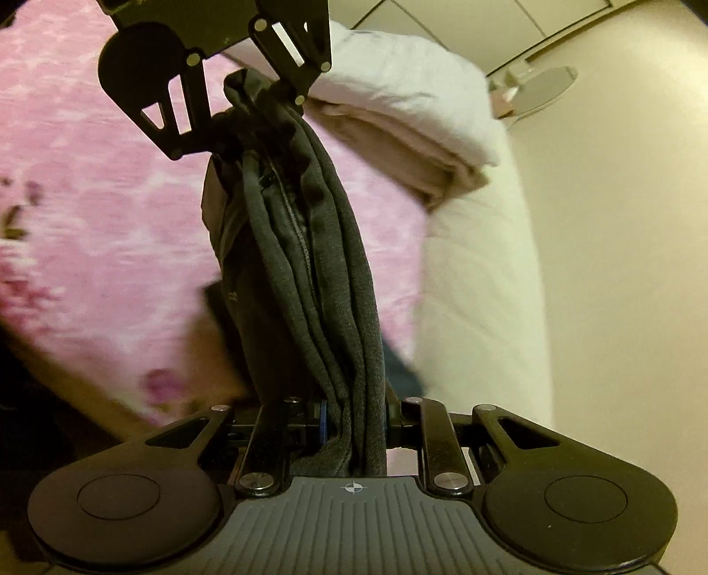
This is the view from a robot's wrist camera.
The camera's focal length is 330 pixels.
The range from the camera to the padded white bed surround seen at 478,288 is 710 millimeters.
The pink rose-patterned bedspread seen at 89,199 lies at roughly 370 millimeters from the camera.
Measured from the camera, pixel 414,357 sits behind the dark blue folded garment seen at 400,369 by 165 millimeters.
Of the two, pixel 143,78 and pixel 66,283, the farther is pixel 66,283.
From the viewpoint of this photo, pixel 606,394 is 462 millimeters away.
